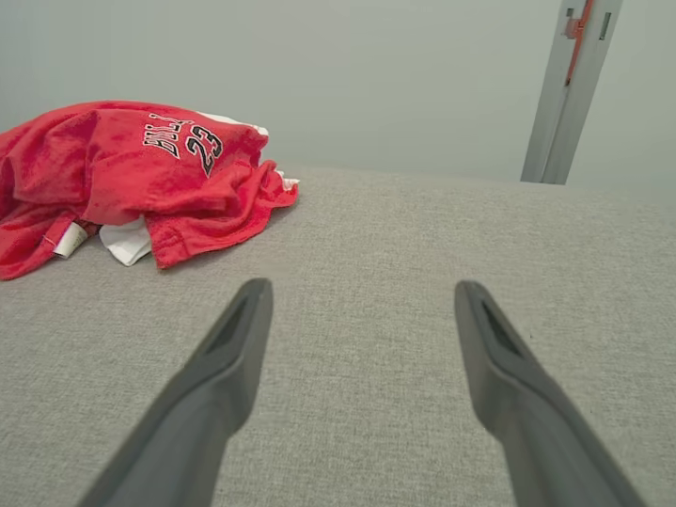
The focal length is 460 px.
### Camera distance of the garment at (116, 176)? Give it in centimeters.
31.2 centimeters

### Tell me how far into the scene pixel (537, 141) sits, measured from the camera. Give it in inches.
28.3 inches

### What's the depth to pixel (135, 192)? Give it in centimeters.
30.6 centimeters

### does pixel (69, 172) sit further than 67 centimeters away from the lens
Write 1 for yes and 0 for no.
0

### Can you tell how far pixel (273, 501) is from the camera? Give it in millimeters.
184 millimeters

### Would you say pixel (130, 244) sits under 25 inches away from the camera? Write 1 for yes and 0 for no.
1

